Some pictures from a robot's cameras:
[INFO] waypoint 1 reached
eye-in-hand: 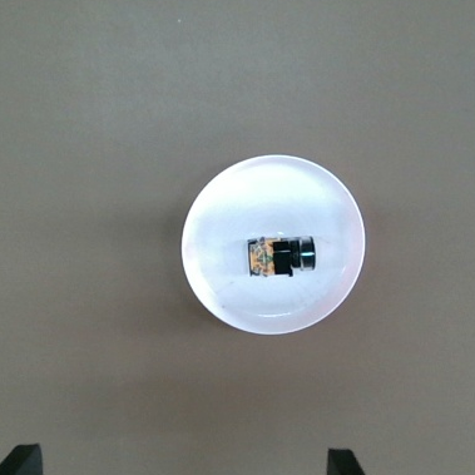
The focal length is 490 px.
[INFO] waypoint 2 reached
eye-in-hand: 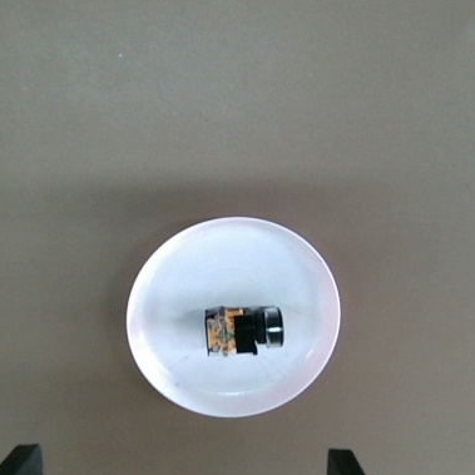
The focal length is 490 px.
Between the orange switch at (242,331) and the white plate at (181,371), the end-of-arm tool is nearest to the orange switch.
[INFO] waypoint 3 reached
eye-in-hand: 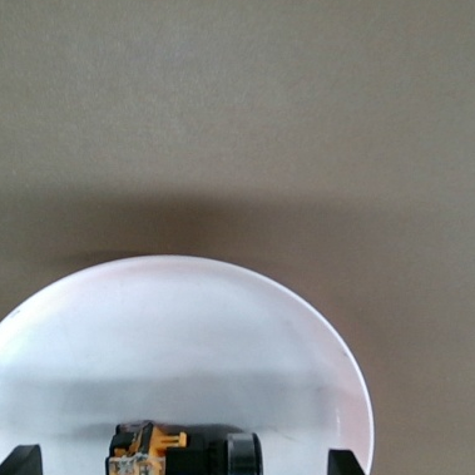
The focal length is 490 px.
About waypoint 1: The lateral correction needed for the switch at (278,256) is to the right.
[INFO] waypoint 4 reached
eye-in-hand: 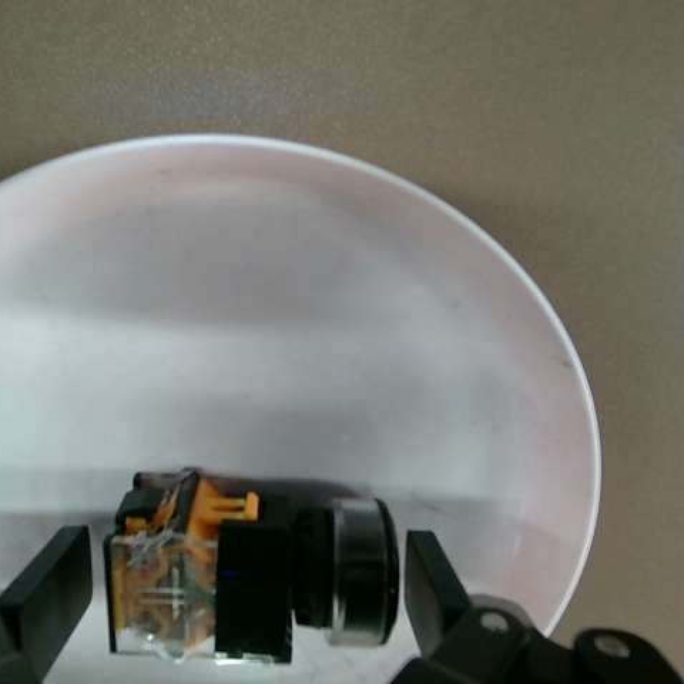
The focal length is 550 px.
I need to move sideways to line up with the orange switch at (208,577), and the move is eight millimetres to the left.
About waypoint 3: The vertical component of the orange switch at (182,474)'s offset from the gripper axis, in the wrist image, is twenty-four millimetres down.
